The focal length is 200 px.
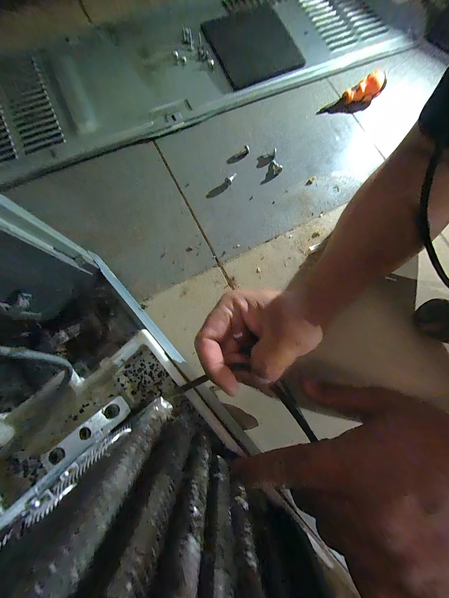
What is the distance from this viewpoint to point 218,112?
31.5cm

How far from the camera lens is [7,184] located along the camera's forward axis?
11.45 inches

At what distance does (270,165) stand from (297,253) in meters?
0.14

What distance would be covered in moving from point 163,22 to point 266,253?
1.512 feet

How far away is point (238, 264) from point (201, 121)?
238 mm

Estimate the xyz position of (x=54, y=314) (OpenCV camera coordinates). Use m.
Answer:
(-0.183, 0.017, 0.217)

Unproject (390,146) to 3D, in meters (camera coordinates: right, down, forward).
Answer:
(0.338, -0.311, 0.412)

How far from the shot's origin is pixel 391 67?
33.5 centimetres

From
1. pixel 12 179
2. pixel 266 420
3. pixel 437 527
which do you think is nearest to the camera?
pixel 437 527

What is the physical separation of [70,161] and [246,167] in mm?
256

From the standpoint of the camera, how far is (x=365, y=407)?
150 mm

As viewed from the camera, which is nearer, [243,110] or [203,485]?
[203,485]

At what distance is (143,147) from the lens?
30.1 cm

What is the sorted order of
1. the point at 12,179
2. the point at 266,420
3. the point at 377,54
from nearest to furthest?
the point at 266,420
the point at 12,179
the point at 377,54

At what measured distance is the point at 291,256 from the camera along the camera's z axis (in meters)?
0.28

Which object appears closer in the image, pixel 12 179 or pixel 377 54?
pixel 12 179

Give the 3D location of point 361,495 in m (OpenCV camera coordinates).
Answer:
(0.079, 0.113, 0.116)

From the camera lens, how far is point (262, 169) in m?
0.30

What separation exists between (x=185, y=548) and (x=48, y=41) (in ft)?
2.20

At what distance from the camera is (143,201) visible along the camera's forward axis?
285 millimetres

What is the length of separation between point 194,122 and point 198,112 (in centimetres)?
2.1

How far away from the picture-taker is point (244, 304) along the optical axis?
0.17m

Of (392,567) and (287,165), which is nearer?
(392,567)
